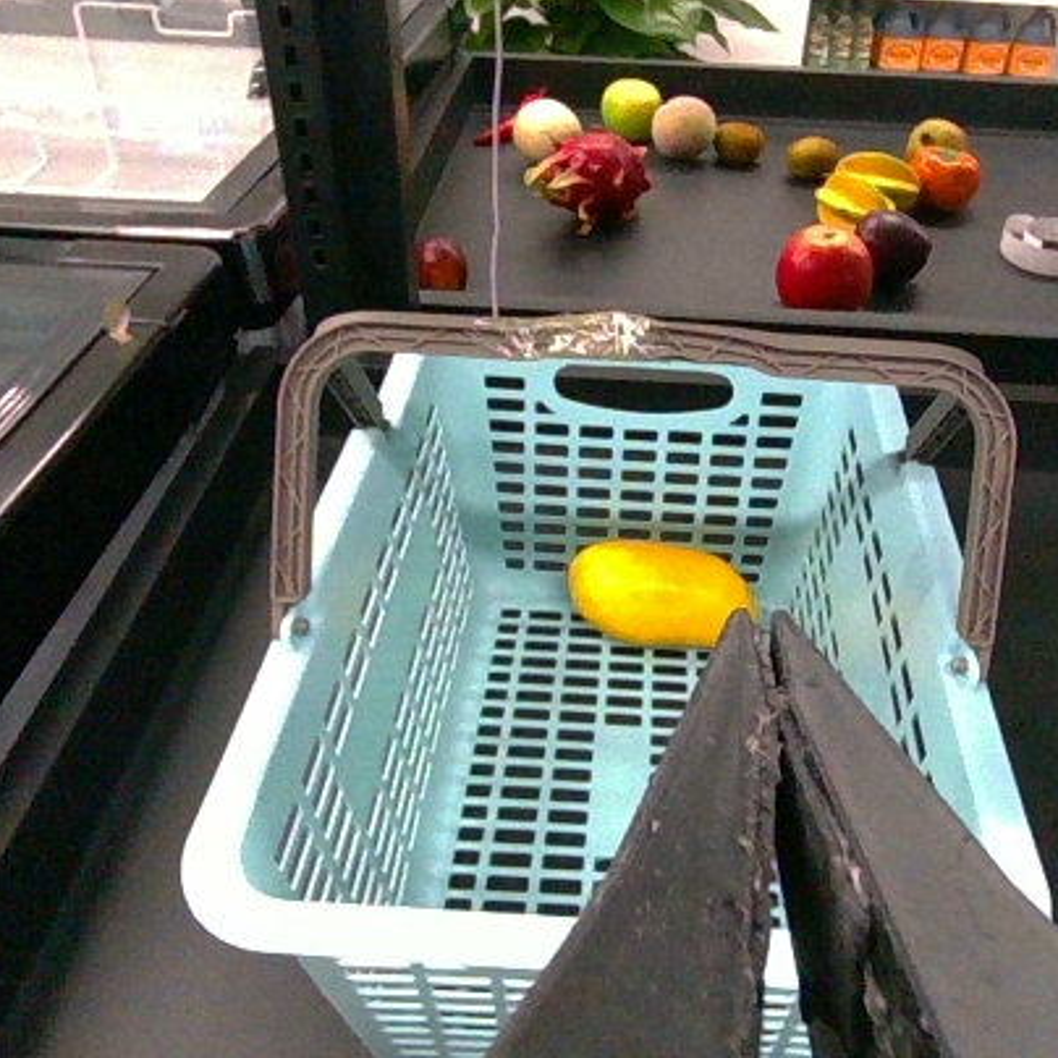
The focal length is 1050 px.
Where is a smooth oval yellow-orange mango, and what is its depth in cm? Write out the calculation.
Position in the image: (648, 593)
Edge pixels: (572, 593), (750, 593)
Span in the image = 750 − 572 = 178 px
Actual span ≈ 11.5 cm
Depth = focal length × actual span / span in the image = 1050 × 11.5 / 178 = 67.8 cm
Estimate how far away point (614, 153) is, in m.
1.188
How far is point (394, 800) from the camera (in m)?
0.521
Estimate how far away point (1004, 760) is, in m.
0.392
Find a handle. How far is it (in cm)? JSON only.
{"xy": [611, 336], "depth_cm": 40.1}
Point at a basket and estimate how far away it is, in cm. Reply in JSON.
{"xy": [443, 750], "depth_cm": 60.5}
